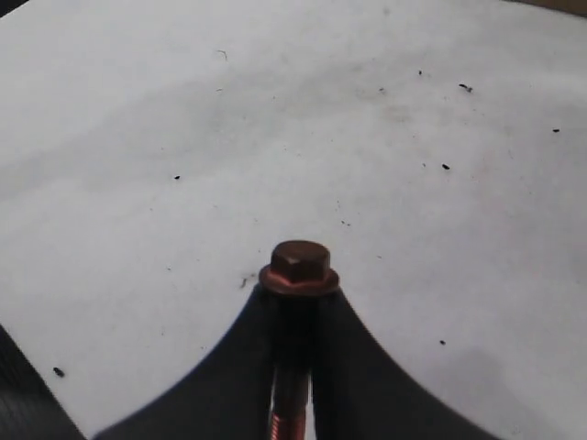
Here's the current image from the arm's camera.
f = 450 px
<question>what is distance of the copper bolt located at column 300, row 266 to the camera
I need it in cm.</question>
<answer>Estimated at 10.3 cm.</answer>
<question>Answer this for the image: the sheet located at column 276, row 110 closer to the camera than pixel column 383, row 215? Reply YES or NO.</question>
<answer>NO</answer>
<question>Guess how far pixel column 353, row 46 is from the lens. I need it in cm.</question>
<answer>It's about 36.7 cm away.</answer>
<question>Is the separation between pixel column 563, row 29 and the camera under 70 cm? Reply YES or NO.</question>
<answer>YES</answer>
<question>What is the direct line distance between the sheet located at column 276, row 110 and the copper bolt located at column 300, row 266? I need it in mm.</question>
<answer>approx 248 mm</answer>
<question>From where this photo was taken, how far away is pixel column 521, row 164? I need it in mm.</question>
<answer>The camera is 254 mm from pixel column 521, row 164.</answer>
